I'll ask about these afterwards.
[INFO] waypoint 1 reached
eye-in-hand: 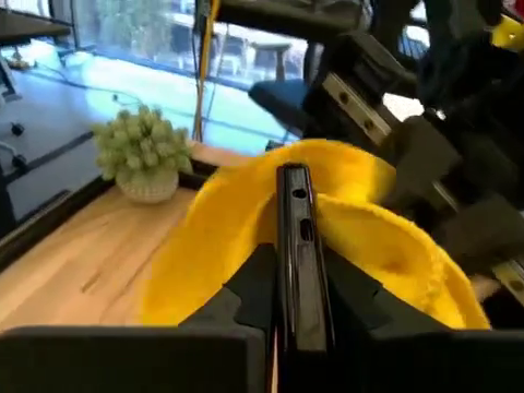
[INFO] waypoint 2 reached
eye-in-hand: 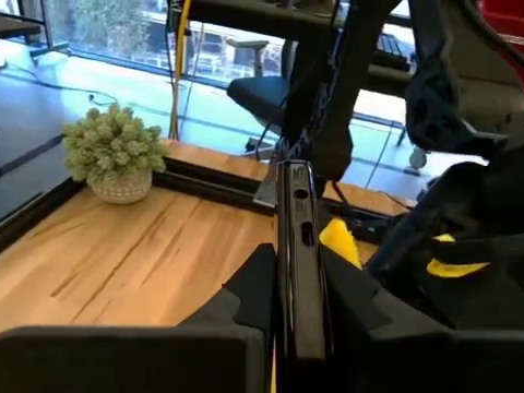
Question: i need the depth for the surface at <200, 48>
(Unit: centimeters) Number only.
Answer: 327.8

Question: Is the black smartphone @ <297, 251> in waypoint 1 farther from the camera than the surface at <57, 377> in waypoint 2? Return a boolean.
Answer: true

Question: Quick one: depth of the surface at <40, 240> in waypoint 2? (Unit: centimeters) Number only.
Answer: 49.6

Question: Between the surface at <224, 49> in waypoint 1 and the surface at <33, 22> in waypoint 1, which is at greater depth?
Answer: surface at <224, 49> in waypoint 1

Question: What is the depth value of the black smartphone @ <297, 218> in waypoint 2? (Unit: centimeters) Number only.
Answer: 9.5

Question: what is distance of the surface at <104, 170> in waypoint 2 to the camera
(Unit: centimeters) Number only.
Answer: 52.4

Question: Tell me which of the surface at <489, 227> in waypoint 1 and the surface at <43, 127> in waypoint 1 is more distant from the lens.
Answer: surface at <43, 127> in waypoint 1

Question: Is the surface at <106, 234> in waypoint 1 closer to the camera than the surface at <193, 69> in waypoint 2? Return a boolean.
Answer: true

